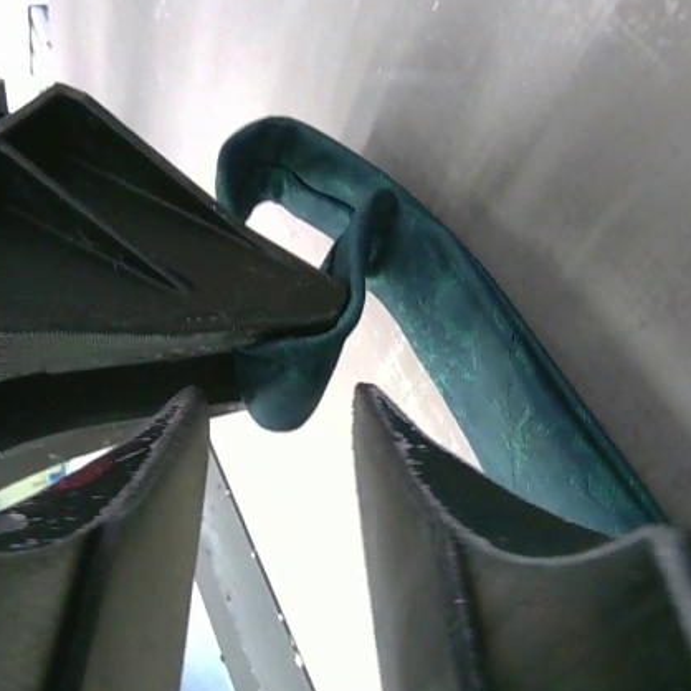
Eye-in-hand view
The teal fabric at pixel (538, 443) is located 2 in from the end effector's fingertips.
